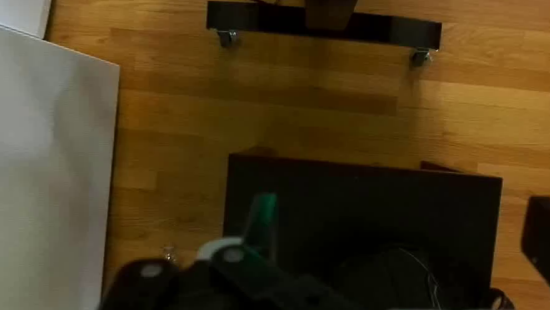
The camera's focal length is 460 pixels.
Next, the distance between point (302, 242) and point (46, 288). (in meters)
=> ~0.599 m
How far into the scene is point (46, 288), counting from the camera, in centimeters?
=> ~106.7 cm
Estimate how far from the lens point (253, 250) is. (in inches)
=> ~4.8 in
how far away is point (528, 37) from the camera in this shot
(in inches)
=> ~49.8 in
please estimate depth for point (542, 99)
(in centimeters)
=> ~127.0 cm
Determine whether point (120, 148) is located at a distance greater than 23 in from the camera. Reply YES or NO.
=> YES
